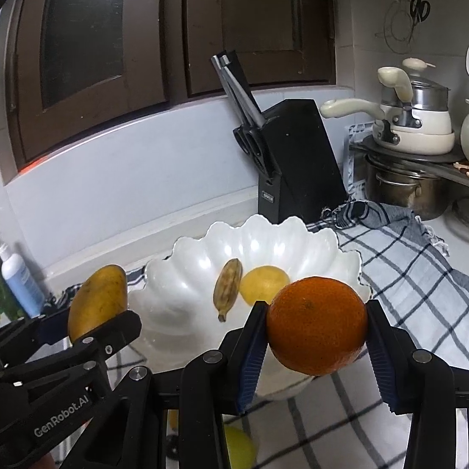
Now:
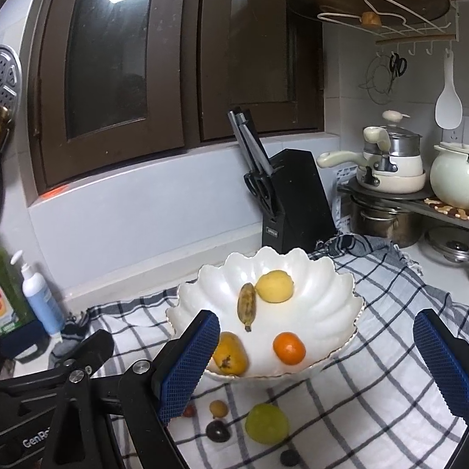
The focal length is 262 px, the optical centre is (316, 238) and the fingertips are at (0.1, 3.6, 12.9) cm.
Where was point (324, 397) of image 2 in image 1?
[309, 418]
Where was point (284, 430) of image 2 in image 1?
[250, 457]
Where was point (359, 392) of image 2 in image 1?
[354, 414]
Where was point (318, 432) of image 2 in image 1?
[295, 464]
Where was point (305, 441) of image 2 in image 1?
out of view
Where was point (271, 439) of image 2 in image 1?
[236, 466]
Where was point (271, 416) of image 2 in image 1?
[235, 438]
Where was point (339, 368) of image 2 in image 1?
[333, 380]
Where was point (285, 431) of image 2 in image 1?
[252, 459]
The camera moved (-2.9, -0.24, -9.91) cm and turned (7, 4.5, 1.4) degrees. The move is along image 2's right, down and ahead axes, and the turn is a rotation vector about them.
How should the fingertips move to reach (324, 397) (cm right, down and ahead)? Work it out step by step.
Same point in image 1: (309, 418)
Lens distortion: too large to triangulate
Estimated depth: about 28.4 cm
Right of the camera: about 1.1 cm
Down from the camera: about 19.9 cm
From the fingertips = (right, down, depth) - fingertips = (1.1, 19.9, 28.4) - (0.1, 3.6, 12.9) = (1.0, 16.3, 15.5) cm
Between the fingers? no
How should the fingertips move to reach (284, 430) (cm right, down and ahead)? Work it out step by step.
Same point in image 1: (250, 457)
Lens distortion: too large to triangulate
Estimated depth: about 21.6 cm
Right of the camera: about -3.3 cm
Down from the camera: about 19.9 cm
From the fingertips = (right, down, depth) - fingertips = (-3.3, 19.9, 21.6) - (0.1, 3.6, 12.9) = (-3.4, 16.3, 8.7) cm
Between the fingers? no
